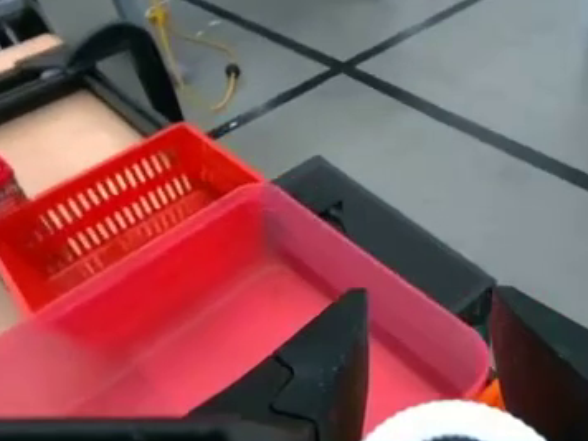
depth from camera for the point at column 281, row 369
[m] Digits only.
0.071

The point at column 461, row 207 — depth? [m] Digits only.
1.562

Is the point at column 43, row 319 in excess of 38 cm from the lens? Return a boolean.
false

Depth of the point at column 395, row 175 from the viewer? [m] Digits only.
1.719

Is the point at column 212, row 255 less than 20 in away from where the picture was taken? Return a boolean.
true

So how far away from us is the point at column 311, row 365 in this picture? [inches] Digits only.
2.8

